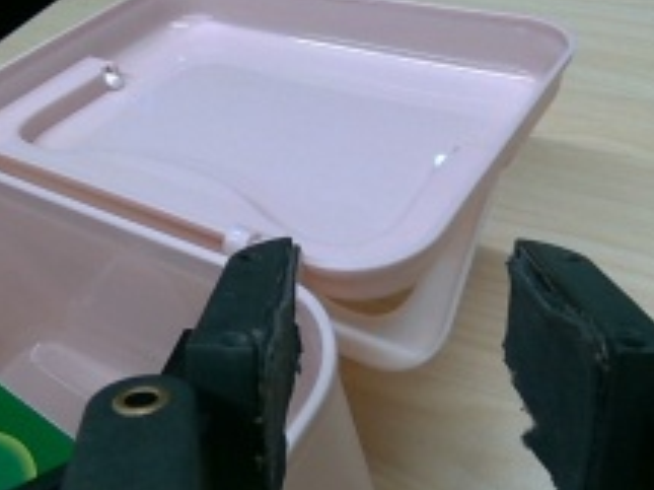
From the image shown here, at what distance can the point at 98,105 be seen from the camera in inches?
11.80

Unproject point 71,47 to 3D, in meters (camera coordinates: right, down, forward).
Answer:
(-0.117, -0.091, 0.307)

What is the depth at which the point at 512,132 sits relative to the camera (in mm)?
214

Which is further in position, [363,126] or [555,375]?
[363,126]

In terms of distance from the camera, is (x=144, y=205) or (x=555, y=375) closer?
(x=555, y=375)

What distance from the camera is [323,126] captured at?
266 millimetres

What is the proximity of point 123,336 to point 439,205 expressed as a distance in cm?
13.4

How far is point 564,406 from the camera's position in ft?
0.244

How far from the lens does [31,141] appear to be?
0.276 metres

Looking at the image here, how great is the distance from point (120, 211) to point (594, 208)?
0.225m

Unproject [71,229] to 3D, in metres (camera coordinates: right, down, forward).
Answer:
(-0.080, -0.005, 0.209)

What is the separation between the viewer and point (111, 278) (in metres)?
0.220

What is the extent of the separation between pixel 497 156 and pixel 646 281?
0.423 ft

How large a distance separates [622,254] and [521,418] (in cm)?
9.8

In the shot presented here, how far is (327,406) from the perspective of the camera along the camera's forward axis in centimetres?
14.0

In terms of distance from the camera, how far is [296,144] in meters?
0.260

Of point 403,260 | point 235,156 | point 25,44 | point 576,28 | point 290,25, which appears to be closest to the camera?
point 403,260

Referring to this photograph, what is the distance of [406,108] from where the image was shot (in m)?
0.267

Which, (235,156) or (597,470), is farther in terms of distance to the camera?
(235,156)

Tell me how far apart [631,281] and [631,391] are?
24.7cm

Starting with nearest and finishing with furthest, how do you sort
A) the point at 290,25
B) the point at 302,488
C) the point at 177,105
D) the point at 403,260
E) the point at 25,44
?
the point at 302,488 < the point at 403,260 < the point at 177,105 < the point at 290,25 < the point at 25,44

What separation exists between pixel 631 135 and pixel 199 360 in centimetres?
33.9

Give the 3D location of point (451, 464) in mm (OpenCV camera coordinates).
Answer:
(48, 84, 251)
